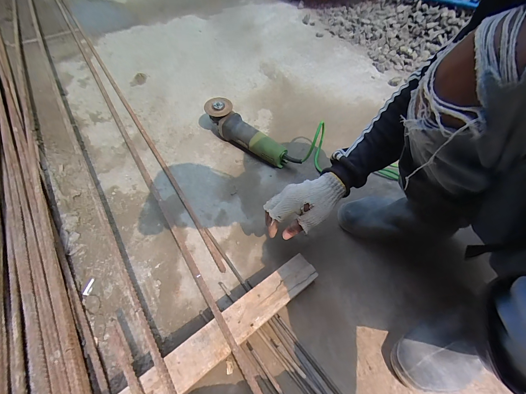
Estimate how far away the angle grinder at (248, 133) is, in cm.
71.9
